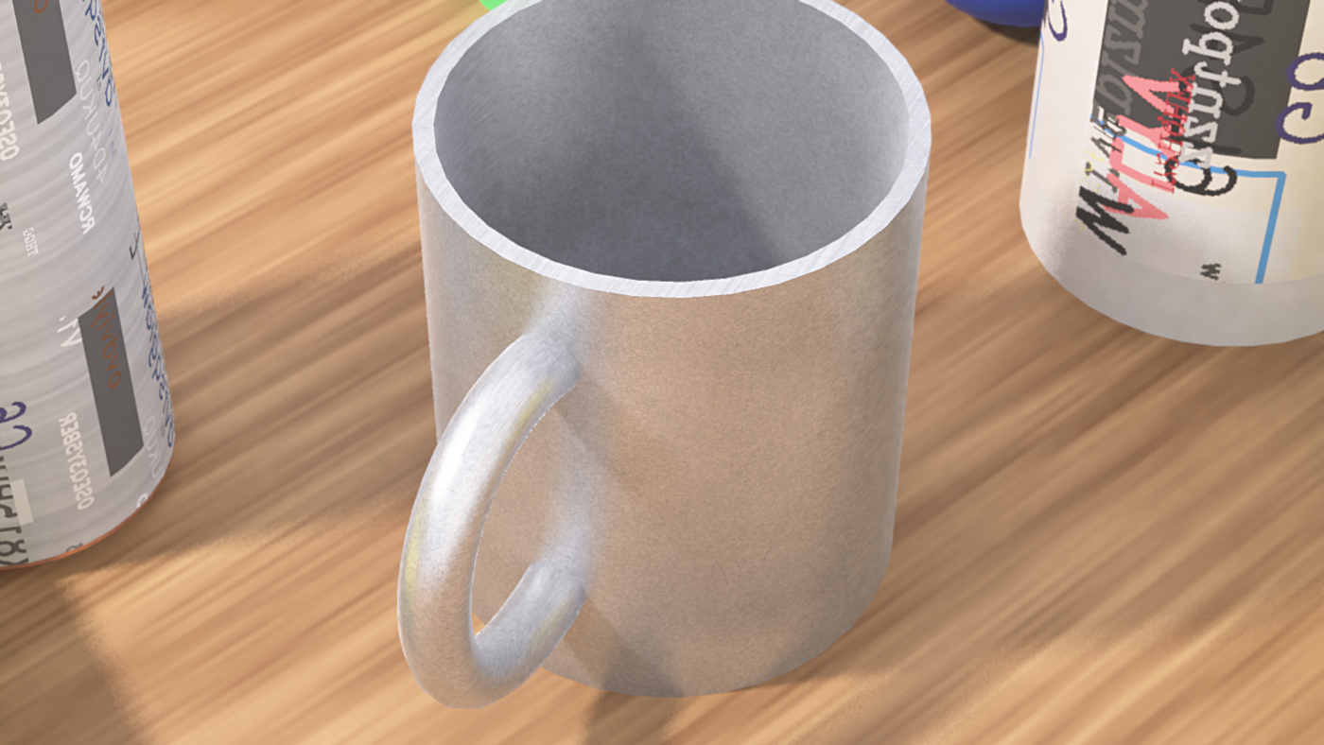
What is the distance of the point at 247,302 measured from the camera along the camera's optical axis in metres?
0.478

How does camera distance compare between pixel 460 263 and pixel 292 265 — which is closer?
pixel 460 263

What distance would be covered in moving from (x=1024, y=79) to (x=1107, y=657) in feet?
0.469

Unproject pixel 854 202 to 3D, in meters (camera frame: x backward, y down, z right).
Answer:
(-0.417, -0.026, 0.030)

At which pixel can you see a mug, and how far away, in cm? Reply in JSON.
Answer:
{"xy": [653, 399], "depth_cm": 37.0}

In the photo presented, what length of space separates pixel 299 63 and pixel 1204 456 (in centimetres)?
19.2

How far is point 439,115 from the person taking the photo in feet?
1.273

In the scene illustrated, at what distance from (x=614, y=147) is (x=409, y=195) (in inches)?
3.18

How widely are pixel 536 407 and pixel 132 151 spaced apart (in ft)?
0.573

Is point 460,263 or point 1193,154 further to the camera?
point 1193,154

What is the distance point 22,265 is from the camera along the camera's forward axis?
0.388 metres

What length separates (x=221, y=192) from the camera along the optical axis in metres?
0.499

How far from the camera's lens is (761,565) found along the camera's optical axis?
0.398 metres

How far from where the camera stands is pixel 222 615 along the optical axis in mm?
428

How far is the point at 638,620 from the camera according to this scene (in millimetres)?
404

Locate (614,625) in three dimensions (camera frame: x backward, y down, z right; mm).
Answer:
(-406, 38, -7)

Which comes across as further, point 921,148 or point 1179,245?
point 1179,245

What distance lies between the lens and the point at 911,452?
453mm
